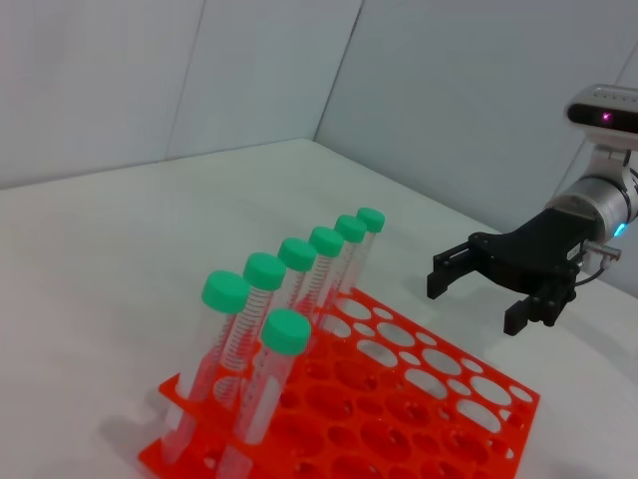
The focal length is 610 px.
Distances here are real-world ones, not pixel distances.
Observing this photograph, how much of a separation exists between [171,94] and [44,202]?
0.635 ft

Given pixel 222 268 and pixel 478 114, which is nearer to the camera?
pixel 222 268

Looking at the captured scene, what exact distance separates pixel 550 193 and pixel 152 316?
67.4cm

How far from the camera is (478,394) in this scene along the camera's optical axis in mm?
387

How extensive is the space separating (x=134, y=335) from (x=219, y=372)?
10.8 cm

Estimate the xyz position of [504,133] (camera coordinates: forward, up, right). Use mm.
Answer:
(905, 162, 285)

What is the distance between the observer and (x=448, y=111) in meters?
0.93

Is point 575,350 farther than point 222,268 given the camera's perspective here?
Yes

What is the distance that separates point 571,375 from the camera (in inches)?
22.79

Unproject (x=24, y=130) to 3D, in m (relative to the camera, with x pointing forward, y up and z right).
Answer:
(0.499, 0.091, -0.234)

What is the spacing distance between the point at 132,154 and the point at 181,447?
39.8 centimetres

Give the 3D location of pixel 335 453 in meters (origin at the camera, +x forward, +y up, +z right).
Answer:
(0.293, -0.102, 0.011)

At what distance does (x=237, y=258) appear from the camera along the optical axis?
549mm

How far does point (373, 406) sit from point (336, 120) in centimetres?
72.4

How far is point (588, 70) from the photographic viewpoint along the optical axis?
84.1 centimetres

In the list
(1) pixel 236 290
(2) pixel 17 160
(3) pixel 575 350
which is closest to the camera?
(1) pixel 236 290

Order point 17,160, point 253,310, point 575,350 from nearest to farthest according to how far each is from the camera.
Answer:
1. point 253,310
2. point 17,160
3. point 575,350

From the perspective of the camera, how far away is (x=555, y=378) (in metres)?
0.56

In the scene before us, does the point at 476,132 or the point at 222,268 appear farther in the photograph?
the point at 476,132

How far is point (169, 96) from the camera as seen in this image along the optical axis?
641 millimetres

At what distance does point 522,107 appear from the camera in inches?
34.91

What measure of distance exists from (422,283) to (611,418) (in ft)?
0.70

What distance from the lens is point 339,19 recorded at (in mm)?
901
